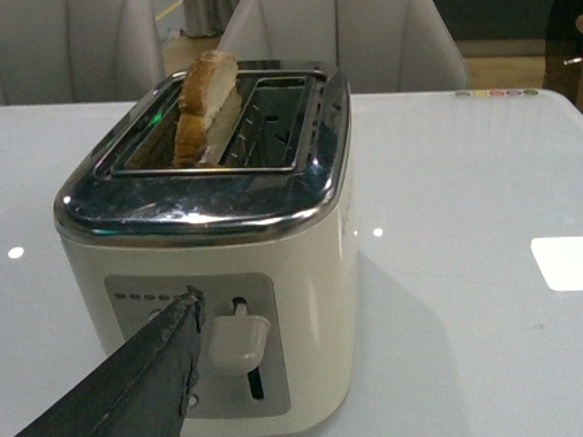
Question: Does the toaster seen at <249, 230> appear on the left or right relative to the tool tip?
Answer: left

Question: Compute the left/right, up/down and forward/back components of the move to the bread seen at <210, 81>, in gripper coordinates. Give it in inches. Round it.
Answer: 4 inches to the left, then 2 inches down, then 9 inches forward

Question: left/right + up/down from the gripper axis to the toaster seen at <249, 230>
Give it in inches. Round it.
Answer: 2 inches to the left, then 3 inches down

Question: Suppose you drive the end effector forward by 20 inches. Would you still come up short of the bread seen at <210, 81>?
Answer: no

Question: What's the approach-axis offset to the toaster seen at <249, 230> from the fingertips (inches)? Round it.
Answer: 5 inches

